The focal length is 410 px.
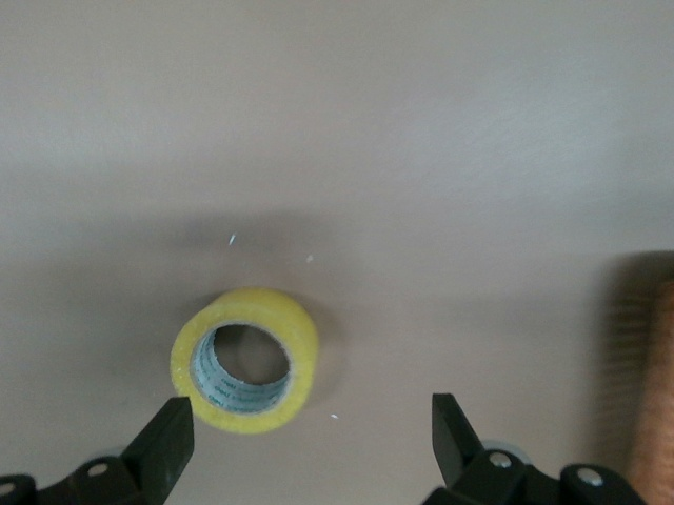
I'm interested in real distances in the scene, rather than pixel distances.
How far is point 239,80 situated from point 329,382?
0.261 meters

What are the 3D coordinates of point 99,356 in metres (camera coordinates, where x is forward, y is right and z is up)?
(0.362, -0.215, -0.091)

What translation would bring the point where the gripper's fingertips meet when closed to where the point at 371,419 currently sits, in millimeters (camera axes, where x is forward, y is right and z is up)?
(197, 39, -87)

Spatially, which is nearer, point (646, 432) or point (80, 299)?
point (646, 432)

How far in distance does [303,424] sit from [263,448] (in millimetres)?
45

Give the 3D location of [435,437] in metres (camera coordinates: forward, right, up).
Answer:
(0.146, 0.035, -0.066)

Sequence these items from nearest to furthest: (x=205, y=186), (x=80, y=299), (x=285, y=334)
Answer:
(x=285, y=334) < (x=205, y=186) < (x=80, y=299)

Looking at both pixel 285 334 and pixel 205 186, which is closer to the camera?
pixel 285 334

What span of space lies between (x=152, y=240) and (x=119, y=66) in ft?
0.457

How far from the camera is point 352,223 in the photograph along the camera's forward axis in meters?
0.332

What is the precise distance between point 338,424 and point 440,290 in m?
0.150

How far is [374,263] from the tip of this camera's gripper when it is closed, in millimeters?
185

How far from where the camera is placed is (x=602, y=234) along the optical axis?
0.324 meters

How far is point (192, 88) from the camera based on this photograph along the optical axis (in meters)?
0.319

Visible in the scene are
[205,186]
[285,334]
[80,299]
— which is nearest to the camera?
[285,334]

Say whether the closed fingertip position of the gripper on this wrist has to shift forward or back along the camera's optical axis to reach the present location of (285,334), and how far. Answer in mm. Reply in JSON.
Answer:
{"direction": "forward", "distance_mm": 139}

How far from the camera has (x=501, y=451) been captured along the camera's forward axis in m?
0.107

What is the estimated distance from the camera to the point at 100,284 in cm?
35.0

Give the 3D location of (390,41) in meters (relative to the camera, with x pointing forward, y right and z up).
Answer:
(0.307, 0.038, 0.162)

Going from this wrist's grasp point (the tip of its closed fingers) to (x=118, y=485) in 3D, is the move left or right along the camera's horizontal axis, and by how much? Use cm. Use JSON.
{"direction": "left", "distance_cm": 4.2}

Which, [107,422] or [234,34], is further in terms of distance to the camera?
[107,422]

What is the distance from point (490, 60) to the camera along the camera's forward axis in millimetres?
307

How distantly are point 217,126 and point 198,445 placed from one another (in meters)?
0.284

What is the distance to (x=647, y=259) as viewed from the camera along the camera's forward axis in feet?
1.064

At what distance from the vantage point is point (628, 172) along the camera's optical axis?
1.036 ft

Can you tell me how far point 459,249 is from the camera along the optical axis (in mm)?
332

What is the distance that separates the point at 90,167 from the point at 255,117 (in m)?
0.145
